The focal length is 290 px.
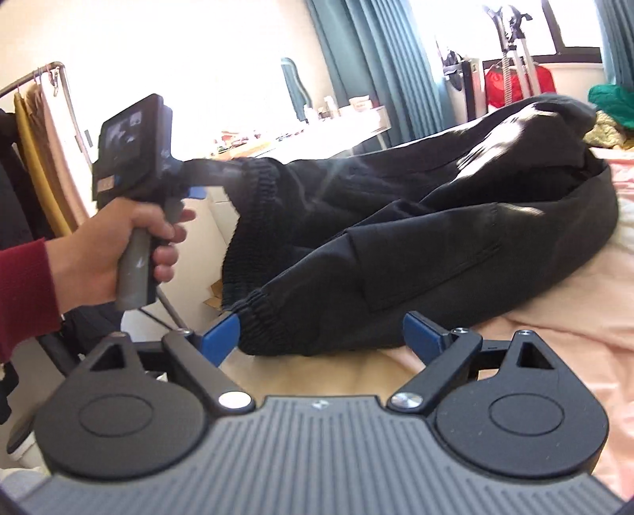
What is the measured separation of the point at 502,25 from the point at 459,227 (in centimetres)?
114.9

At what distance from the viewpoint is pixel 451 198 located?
32.9 cm

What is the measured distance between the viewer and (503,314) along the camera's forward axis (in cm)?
24.6

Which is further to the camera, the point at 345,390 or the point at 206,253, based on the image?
the point at 206,253

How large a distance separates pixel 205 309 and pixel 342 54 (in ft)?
6.184

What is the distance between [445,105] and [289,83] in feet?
3.181

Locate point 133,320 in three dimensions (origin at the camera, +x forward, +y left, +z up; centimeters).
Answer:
(119.9, 92.8, -36.5)

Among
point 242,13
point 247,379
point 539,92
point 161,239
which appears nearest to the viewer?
point 161,239

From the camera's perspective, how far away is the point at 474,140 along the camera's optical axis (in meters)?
0.395

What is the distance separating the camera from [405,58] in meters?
1.516

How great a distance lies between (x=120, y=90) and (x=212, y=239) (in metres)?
0.932

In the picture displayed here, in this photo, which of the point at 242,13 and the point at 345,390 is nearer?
the point at 345,390

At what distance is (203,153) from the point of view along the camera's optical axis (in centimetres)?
136.8

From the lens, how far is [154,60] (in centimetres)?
109.8

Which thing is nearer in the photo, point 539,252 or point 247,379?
point 539,252

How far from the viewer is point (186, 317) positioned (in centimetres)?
138.9

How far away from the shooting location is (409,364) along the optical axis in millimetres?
238

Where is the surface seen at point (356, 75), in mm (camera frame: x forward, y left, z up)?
(1805, -238, 1188)

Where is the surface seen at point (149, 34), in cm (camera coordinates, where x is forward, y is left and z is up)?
(103.8, 90.7, 111.0)

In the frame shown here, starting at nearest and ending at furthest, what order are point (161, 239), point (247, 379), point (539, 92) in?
point (161, 239) < point (247, 379) < point (539, 92)

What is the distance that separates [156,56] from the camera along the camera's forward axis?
1099mm

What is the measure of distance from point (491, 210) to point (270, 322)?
25.3cm

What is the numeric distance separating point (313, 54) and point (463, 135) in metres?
1.846
